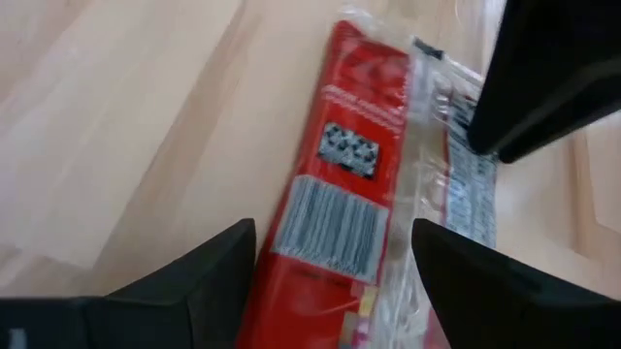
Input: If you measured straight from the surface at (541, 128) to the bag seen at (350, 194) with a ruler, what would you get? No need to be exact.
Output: 0.09 m.
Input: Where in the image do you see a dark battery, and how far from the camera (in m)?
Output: Not in this picture.
